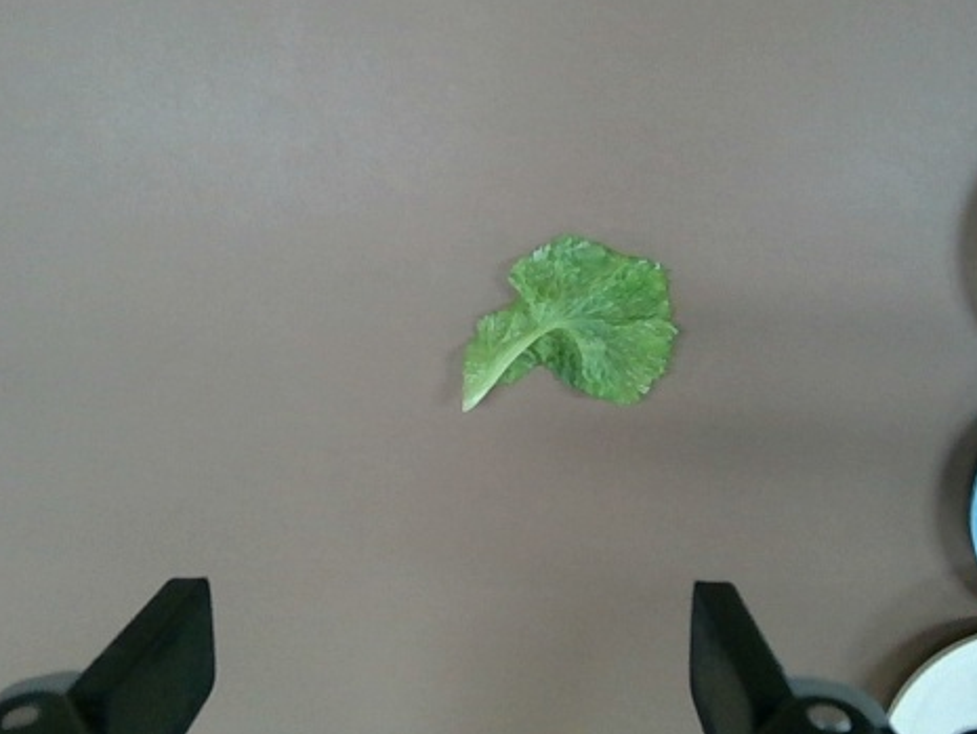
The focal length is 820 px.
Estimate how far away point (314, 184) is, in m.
0.597
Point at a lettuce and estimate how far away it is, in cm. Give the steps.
Pixel: (591, 312)
Endpoints: (478, 325), (671, 316)
Size in pixels = sqrt((671 - 478)^2 + (325 - 316)^2) = 193 px
Real size: about 14.2 cm
Distance from the camera = focal length * real size / size in pixels = 820 * 14.2 / 193 = 60.3 cm
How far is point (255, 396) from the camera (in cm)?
62.0
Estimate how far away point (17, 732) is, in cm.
10.2
